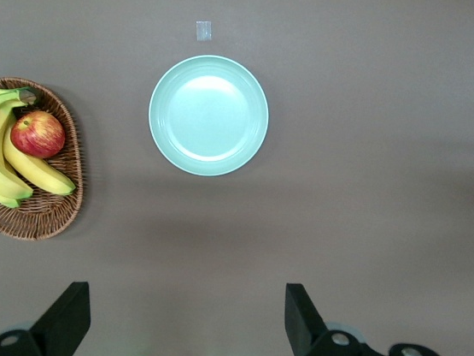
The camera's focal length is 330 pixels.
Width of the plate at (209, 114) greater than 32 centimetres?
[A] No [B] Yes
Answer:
A
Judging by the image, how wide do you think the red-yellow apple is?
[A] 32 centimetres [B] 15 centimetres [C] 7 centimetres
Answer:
C
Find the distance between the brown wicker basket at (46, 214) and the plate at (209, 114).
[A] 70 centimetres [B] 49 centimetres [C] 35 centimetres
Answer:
C
